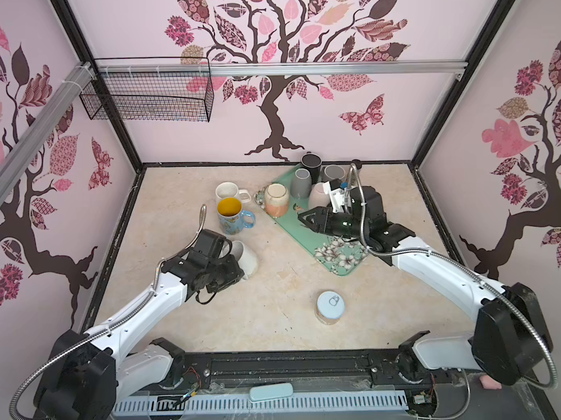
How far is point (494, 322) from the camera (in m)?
0.412
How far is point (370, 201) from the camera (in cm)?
62.5
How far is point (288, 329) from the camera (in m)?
0.824
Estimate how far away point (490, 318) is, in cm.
41.6
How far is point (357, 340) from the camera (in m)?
0.809
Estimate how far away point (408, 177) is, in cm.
119.8
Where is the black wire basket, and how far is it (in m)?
(140, 84), 0.949 m
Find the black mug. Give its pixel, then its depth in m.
(311, 161), 1.111 m
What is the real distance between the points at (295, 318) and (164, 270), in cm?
44.1
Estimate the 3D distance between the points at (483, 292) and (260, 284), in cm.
59.0
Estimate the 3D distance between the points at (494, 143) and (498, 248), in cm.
31.4
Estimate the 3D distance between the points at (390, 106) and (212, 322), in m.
0.973
